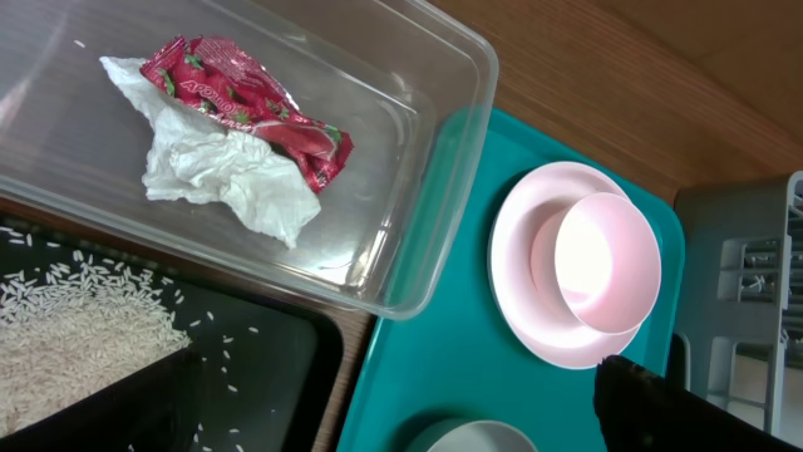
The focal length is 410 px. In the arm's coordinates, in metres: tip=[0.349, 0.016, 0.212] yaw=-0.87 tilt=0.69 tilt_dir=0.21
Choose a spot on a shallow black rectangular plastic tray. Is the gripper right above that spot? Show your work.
Shallow black rectangular plastic tray: pixel (282, 364)
Where the gripper would land: (291, 312)
Error right in the picture ≈ -0.003 m
Error up in the picture ≈ -0.036 m
Picture right, in the arm's axes = (cos(yaw), sin(yaw)) = (cos(-0.87), sin(-0.87)) = (0.645, -0.764)
Picture up, in the arm's axes = (-sin(yaw), cos(yaw)) = (0.764, 0.645)
Move = error right * picture right + error up * picture up = -0.003 * (0.645, -0.764) + (-0.036) * (0.764, 0.645) = (-0.029, -0.021) m
New position = tip + move = (0.349, 0.016) + (-0.029, -0.021) = (0.320, -0.005) m
Length of the move = sqrt((-0.029)^2 + (-0.021)^2) = 0.036 m
Lined up (within 0.02 m)? 0.036 >= 0.02, so no
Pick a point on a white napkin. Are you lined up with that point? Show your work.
White napkin: pixel (213, 163)
Where the gripper would land: (291, 312)
Error right in the picture ≈ -0.056 m
Error up in the picture ≈ 0.095 m
Picture right, in the arm's axes = (cos(yaw), sin(yaw)) = (cos(-0.87), sin(-0.87)) = (0.645, -0.764)
Picture up, in the arm's axes = (-sin(yaw), cos(yaw)) = (0.764, 0.645)
Move = error right * picture right + error up * picture up = -0.056 * (0.645, -0.764) + 0.095 * (0.764, 0.645) = (0.036, 0.104) m
New position = tip + move = (0.349, 0.016) + (0.036, 0.104) = (0.385, 0.120) m
Length of the move = sqrt(0.036^2 + 0.104^2) = 0.110 m
Lined up (within 0.02 m)? 0.110 >= 0.02, so no
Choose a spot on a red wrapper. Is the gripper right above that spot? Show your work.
Red wrapper: pixel (198, 69)
Where the gripper would land: (291, 312)
Error right in the picture ≈ -0.068 m
Error up in the picture ≈ 0.150 m
Picture right, in the arm's axes = (cos(yaw), sin(yaw)) = (cos(-0.87), sin(-0.87)) = (0.645, -0.764)
Picture up, in the arm's axes = (-sin(yaw), cos(yaw)) = (0.764, 0.645)
Move = error right * picture right + error up * picture up = -0.068 * (0.645, -0.764) + 0.150 * (0.764, 0.645) = (0.071, 0.149) m
New position = tip + move = (0.349, 0.016) + (0.071, 0.149) = (0.420, 0.165) m
Length of the move = sqrt(0.071^2 + 0.149^2) = 0.165 m
Lined up (within 0.02 m)? 0.165 >= 0.02, so no
